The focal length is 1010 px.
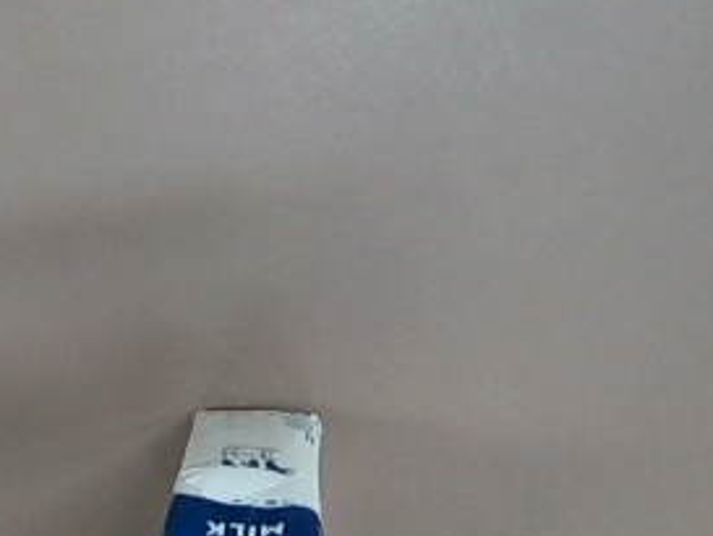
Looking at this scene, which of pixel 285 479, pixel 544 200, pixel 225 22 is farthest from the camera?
pixel 544 200

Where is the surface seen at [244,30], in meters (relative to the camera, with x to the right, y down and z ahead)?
(-0.062, -0.130, 0.552)

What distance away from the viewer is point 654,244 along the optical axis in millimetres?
596

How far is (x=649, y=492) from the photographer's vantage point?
24.52 inches

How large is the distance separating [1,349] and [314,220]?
0.644 feet

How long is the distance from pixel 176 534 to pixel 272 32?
0.892 ft

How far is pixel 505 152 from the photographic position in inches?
22.75

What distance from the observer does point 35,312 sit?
0.567 metres

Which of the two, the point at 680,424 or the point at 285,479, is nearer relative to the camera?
the point at 285,479

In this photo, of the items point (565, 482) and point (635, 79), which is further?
point (565, 482)

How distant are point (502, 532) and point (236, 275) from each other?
223 mm

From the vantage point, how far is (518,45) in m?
0.568

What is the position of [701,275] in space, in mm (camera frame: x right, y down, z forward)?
(194, 5, 602)

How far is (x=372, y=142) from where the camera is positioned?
1.869 feet

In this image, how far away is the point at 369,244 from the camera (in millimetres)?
580

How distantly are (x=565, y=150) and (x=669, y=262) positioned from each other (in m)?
0.089

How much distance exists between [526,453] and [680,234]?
6.04 inches

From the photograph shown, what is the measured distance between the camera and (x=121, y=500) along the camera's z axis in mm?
592

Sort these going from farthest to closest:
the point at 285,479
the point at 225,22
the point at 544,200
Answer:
the point at 544,200
the point at 225,22
the point at 285,479

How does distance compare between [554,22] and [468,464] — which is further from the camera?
[468,464]

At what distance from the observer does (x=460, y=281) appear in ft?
1.932

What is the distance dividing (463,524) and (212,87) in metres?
0.297

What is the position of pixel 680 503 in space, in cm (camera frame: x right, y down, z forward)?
(19.1, 14.0, 62.6)
